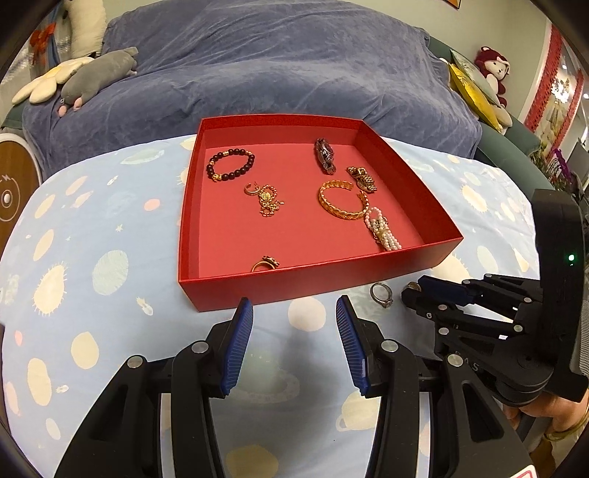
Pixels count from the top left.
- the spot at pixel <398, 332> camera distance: 0.17 m
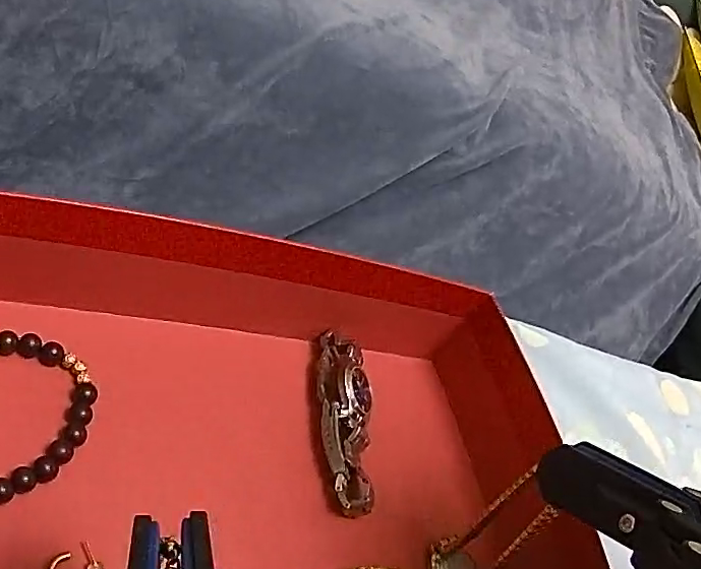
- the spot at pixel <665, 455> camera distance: 0.40 m
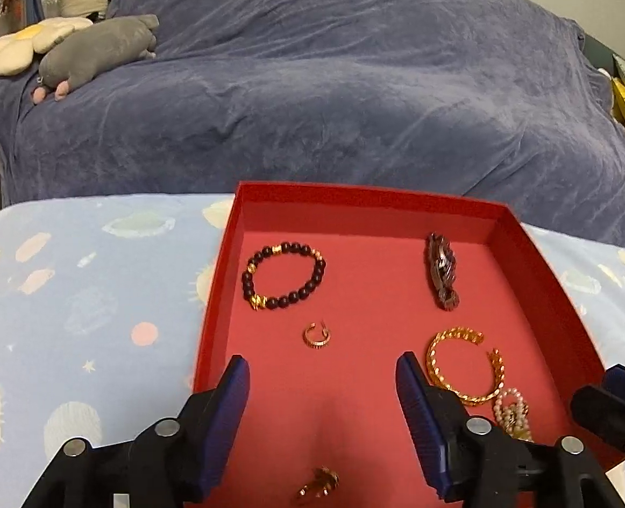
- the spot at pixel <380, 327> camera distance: 0.22 m
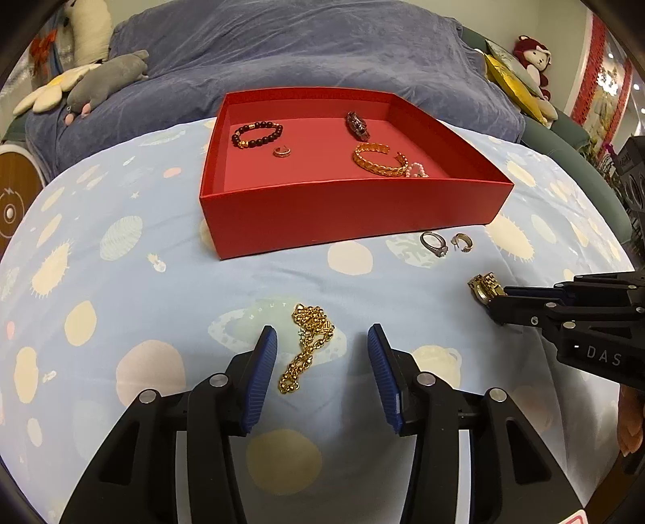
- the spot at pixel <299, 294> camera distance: 0.14 m
